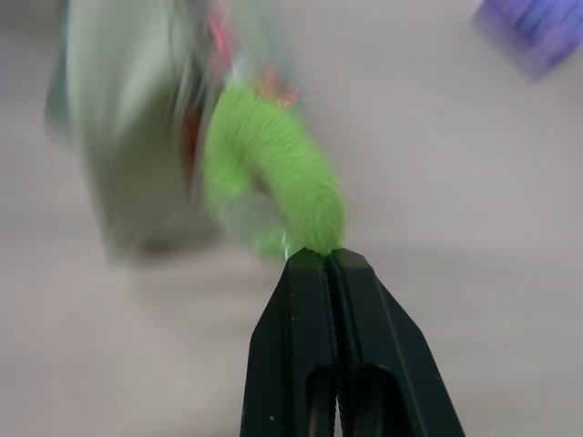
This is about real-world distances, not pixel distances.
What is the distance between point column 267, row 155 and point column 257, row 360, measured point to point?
5.9cm

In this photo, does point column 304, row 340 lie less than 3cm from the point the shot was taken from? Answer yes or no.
No

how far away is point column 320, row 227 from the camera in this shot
8.8cm

